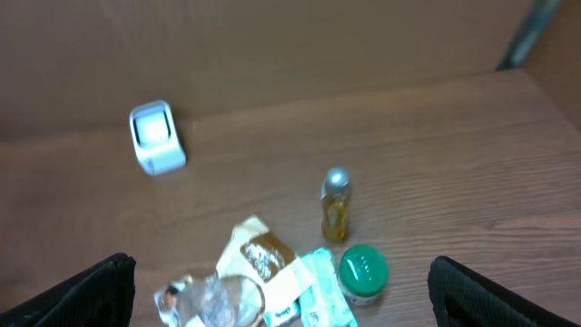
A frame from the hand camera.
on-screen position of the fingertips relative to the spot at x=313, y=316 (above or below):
above
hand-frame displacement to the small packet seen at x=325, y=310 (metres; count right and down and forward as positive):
(0.053, 0.301, 0.227)
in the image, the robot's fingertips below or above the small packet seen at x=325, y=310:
above
